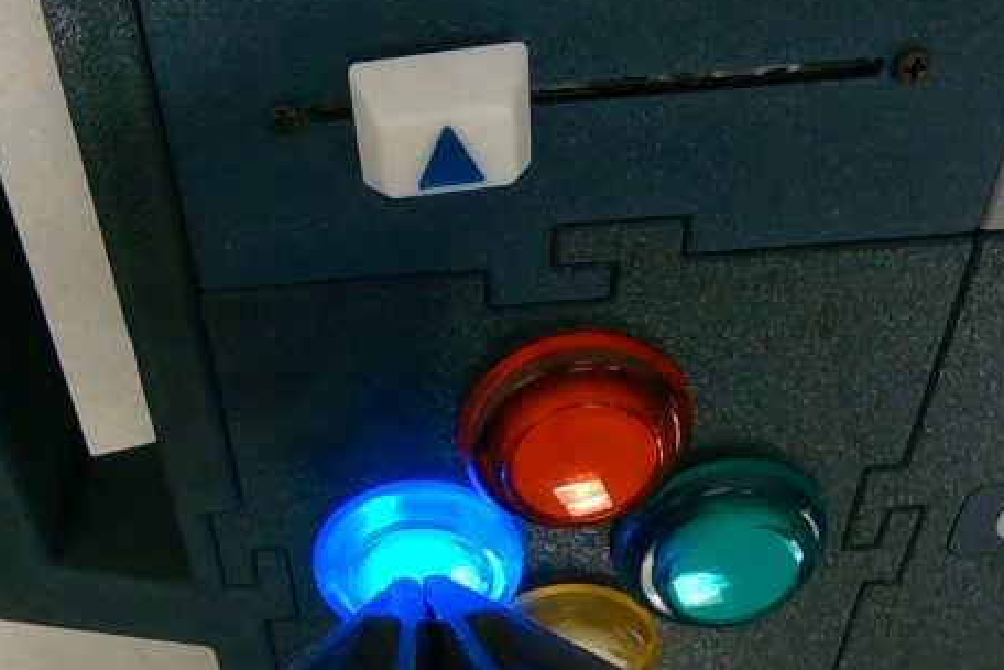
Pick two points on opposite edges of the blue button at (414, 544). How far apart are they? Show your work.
Real span ~ 3.2 cm
Edge pixels: (314, 556), (519, 533)
Span in the image = sqrt((519 - 314)**2 + (556 - 533)**2) = 206 px
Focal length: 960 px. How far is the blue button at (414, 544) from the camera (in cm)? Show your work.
Distance from the camera = focal length * real span / span in the image = 960 * 3.2 / 206 = 14.9 cm
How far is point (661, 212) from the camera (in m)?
0.117
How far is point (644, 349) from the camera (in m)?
0.128
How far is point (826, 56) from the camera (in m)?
0.106
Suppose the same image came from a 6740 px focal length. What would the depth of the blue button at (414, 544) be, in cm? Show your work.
Distance from the camera = focal length * real span / span in the image = 6740 * 3.2 / 206 = 104.7 cm
